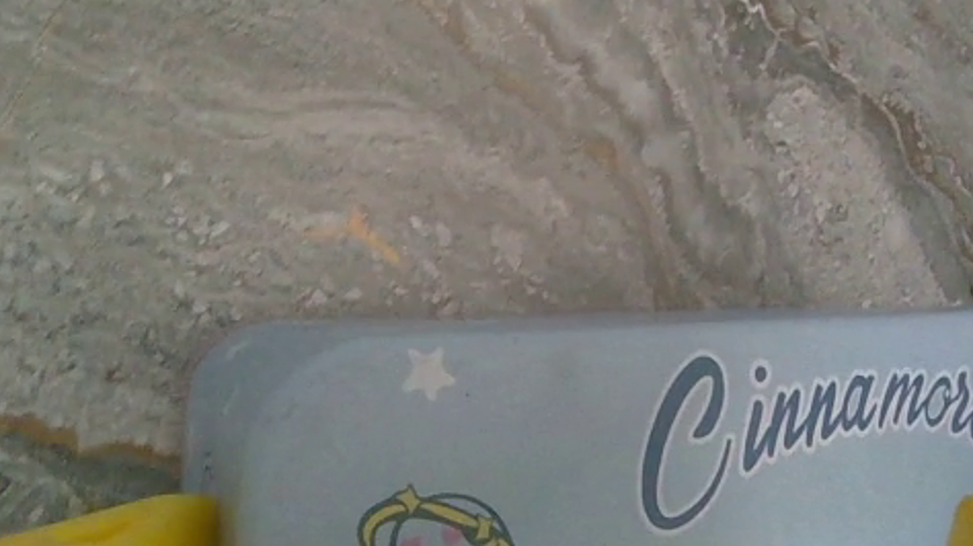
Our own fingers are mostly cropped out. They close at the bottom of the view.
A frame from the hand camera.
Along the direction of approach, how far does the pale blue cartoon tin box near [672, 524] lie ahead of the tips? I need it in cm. 1.2 cm
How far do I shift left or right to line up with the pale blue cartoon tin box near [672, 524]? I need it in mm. 12 mm to the right
